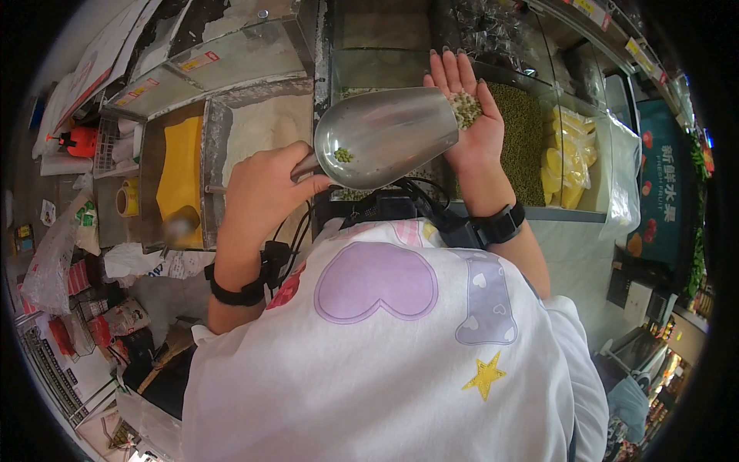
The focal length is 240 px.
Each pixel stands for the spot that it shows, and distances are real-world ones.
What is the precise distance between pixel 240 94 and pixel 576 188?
0.985 metres

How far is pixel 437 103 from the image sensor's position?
0.712 ft

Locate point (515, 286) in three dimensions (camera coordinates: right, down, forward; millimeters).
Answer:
(119, 41, 149)

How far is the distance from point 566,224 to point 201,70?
1865 millimetres

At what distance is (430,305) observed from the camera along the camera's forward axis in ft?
0.482

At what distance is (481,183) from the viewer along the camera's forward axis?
0.231 metres

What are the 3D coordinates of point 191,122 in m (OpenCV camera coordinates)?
(-0.556, -0.363, 0.572)

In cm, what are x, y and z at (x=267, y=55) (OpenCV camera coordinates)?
(-18.4, -34.9, 34.5)

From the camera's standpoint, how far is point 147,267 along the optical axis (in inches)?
37.89

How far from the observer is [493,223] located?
22.8 centimetres

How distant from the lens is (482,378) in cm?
11.8

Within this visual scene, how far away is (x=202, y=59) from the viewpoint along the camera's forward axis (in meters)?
0.290

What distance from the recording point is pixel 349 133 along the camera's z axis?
246mm

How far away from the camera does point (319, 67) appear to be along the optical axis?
1.242ft
